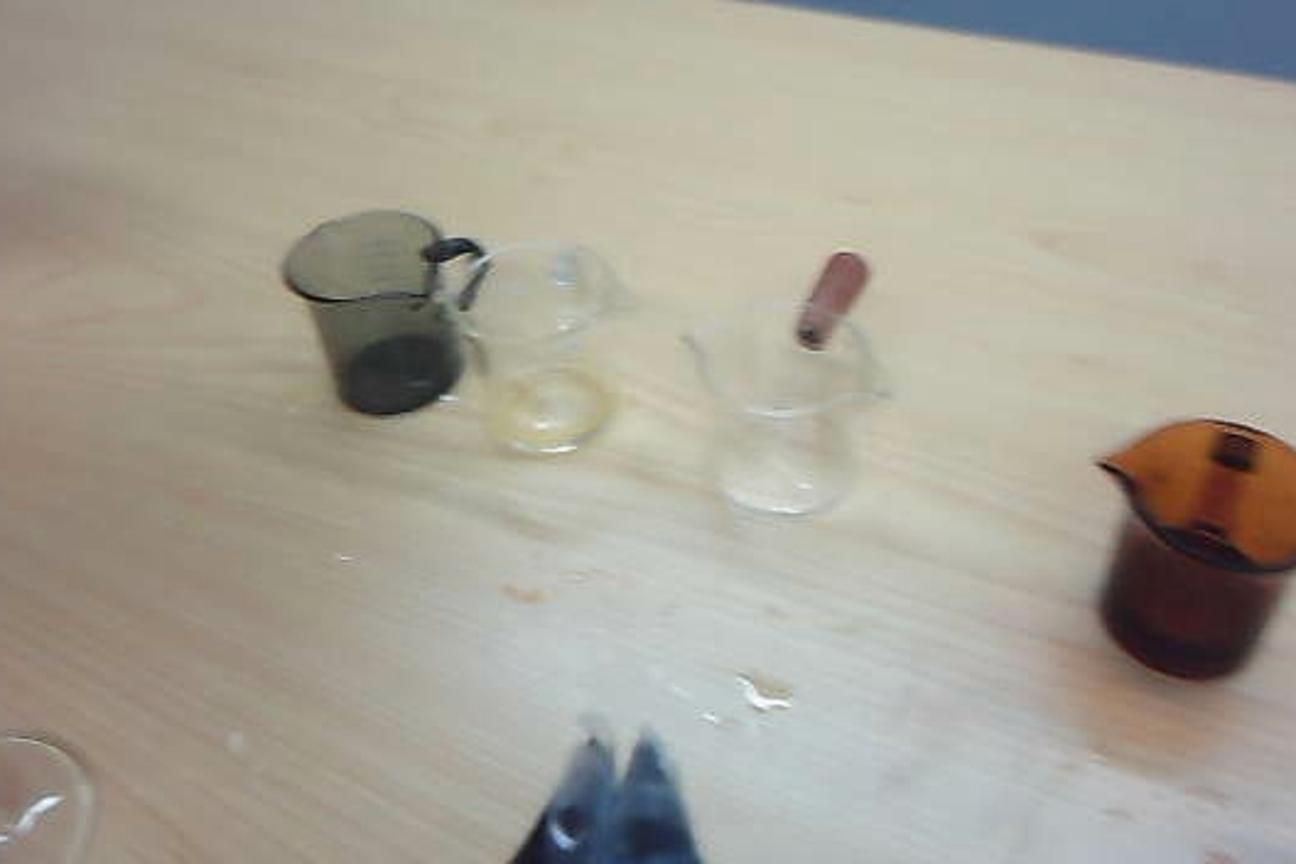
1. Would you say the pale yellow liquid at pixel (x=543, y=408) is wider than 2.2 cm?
Yes
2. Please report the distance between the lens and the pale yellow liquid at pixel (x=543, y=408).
44.8 cm
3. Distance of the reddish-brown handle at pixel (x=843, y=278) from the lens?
43.9 cm
